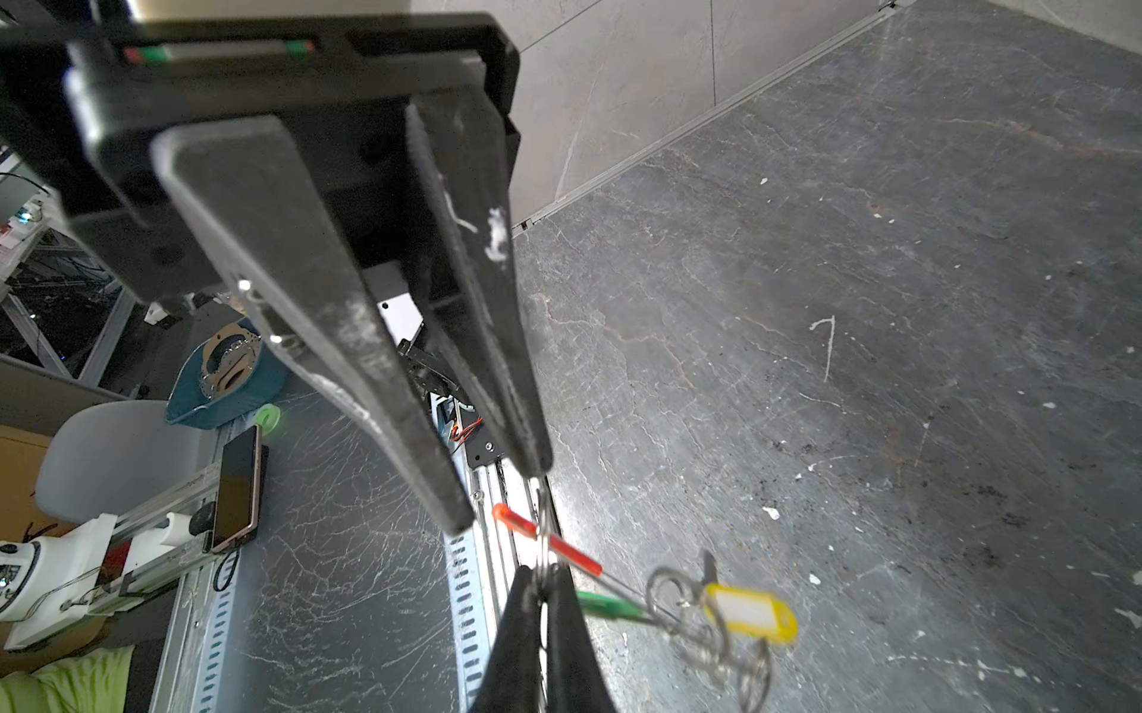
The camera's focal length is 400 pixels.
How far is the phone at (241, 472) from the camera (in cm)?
56.3
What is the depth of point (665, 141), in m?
0.61
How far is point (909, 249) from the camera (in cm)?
40.0
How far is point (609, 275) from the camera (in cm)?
53.7
